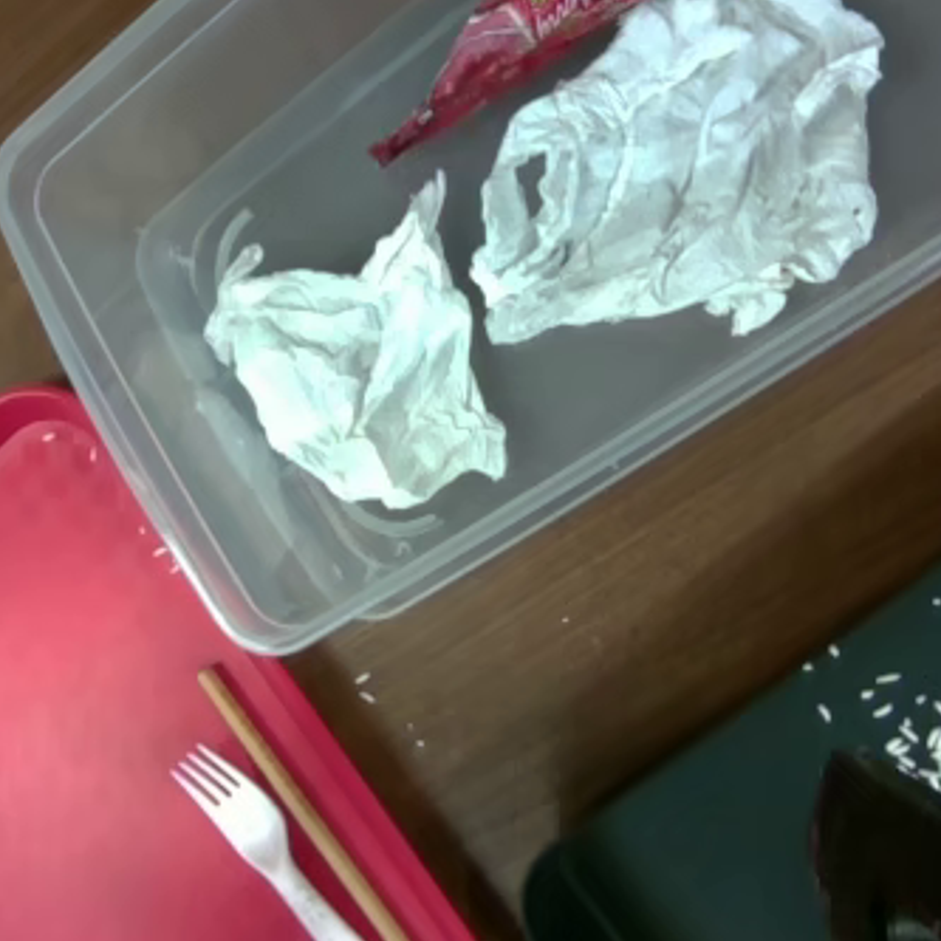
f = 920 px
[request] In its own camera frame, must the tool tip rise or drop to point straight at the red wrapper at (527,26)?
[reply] up
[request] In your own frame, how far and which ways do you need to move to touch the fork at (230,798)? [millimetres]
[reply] 57 left; 206 down; 203 forward
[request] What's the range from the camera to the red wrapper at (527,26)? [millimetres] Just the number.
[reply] 316
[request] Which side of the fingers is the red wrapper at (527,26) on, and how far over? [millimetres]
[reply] 52 right
